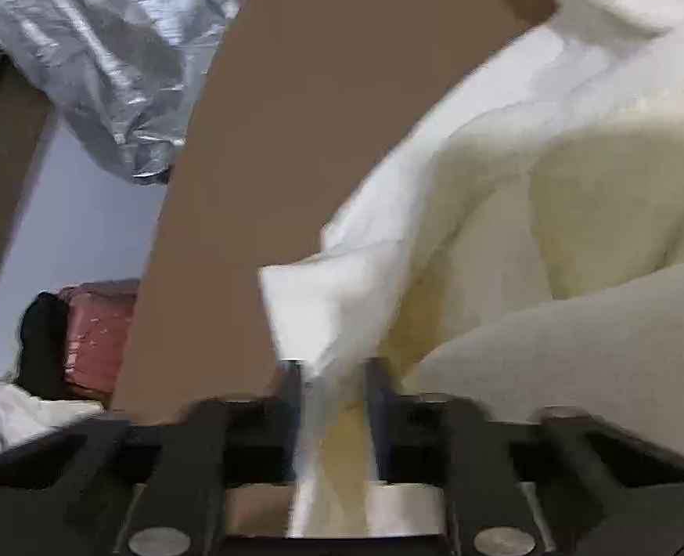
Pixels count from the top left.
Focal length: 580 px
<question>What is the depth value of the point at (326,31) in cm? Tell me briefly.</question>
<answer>Roughly 44.1 cm from the viewpoint.</answer>
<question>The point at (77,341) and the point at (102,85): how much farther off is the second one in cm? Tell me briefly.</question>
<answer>Just about 11.4 cm.</answer>
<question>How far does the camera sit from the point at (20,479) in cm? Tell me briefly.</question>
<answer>Approximately 7.1 cm.</answer>
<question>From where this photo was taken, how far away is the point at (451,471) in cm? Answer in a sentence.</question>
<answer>The depth is 7.5 cm.</answer>
